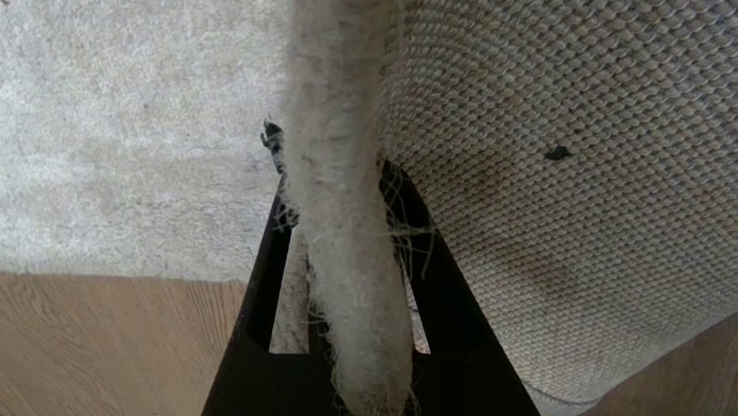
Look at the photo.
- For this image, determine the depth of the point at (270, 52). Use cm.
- 28.0cm
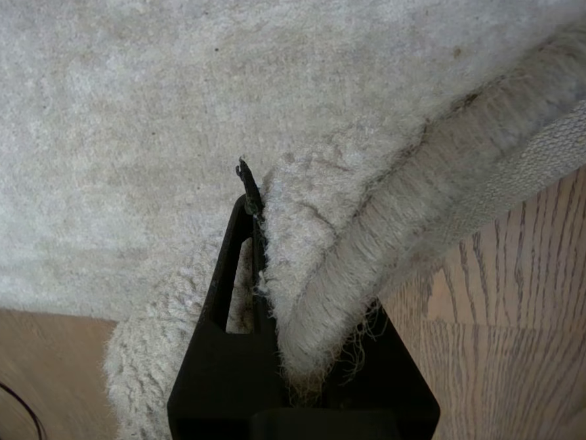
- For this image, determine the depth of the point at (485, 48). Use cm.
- 26.6cm
